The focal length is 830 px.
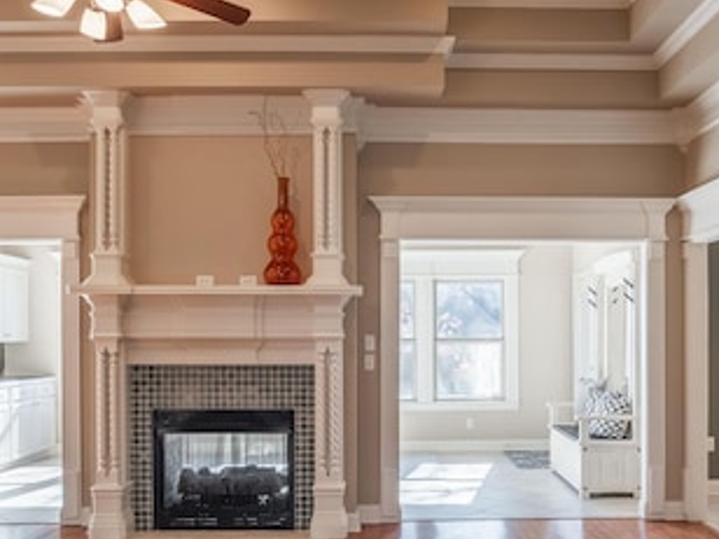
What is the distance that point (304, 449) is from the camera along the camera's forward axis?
5582 millimetres

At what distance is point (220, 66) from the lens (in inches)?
208

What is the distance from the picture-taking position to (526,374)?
32.7ft

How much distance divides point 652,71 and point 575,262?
4.36 meters

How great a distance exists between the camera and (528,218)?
5.90 metres

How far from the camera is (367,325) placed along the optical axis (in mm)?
5819

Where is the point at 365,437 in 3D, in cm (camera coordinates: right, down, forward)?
(5, 119, 574)

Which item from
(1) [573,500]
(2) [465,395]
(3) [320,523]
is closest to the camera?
(3) [320,523]

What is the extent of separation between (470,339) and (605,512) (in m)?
4.22

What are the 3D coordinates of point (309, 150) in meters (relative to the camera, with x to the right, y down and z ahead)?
(-0.33, -0.79, 5.70)

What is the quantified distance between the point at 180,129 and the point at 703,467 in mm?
4392

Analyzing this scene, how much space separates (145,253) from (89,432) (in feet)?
4.41

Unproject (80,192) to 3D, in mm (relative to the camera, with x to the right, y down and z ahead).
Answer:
(-1943, -521, 6013)

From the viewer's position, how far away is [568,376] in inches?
392

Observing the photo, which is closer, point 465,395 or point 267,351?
point 267,351

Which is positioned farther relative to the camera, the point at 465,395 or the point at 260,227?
the point at 465,395

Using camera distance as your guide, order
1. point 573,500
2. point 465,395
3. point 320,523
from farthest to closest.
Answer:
1. point 465,395
2. point 573,500
3. point 320,523

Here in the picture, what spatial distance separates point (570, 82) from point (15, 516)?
5.07 m

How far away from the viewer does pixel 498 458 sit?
910cm

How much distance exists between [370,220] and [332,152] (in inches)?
25.2

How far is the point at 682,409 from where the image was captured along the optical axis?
5.84m

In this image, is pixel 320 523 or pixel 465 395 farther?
pixel 465 395

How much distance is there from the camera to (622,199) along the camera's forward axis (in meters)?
5.88
